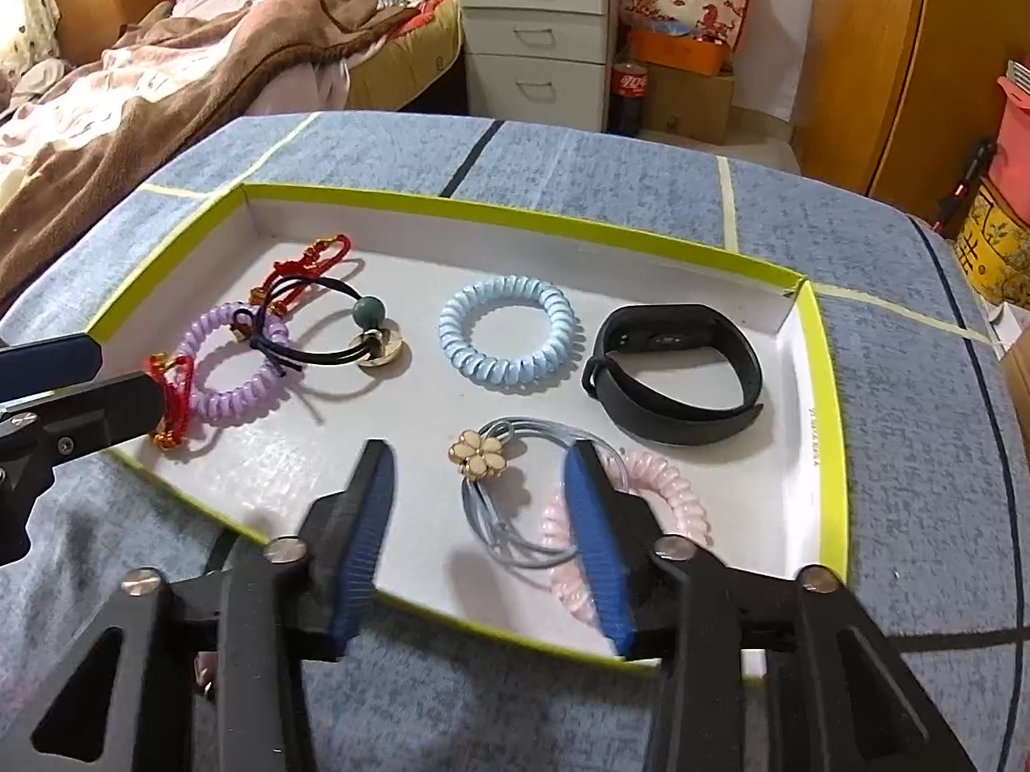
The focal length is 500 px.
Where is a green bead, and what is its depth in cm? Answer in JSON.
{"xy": [368, 310], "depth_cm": 19.1}
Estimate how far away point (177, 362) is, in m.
0.174
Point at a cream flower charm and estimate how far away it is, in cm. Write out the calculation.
Position in the image: (476, 452)
Edge pixels: (460, 435), (498, 473)
Size in pixels = √((498 − 460)² + (473 − 435)²) = 54 px
Actual size ≈ 1.6 cm
Distance from the camera = focal length × actual size ÷ size in pixels = 500 × 1.6 ÷ 54 = 14.8 cm
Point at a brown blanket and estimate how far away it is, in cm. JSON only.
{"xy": [72, 153], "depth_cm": 56.0}
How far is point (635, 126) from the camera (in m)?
1.341
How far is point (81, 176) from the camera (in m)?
0.505
